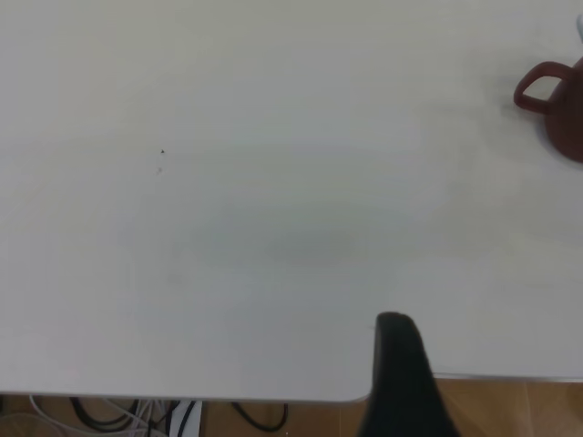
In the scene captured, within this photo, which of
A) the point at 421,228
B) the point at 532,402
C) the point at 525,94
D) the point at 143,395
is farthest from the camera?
the point at 532,402

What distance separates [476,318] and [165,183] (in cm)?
31.6

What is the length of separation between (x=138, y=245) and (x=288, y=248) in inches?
5.50

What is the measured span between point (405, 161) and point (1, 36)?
0.46 m

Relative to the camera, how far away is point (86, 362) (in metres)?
0.48

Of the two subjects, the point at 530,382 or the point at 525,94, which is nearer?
the point at 530,382

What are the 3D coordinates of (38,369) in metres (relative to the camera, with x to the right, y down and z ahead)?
(-0.218, 0.122, 0.476)

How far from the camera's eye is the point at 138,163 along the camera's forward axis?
556 millimetres

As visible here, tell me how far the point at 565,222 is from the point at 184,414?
117.5cm

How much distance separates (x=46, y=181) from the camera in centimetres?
54.8

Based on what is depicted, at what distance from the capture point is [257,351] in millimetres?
481

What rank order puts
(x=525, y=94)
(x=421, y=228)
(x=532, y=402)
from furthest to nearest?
(x=532, y=402) > (x=525, y=94) > (x=421, y=228)

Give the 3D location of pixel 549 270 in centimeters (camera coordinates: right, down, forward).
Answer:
(22.7, 4.1, 50.8)

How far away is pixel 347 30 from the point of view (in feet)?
2.04

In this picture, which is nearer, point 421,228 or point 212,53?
point 421,228

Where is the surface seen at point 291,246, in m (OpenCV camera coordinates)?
(-0.005, 0.020, 0.519)

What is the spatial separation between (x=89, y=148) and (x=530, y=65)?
46.8 centimetres

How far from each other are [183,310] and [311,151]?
0.656 ft

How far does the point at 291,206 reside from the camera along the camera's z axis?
53.6 cm

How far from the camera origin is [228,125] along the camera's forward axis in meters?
0.57

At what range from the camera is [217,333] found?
0.49m

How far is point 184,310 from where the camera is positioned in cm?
49.5
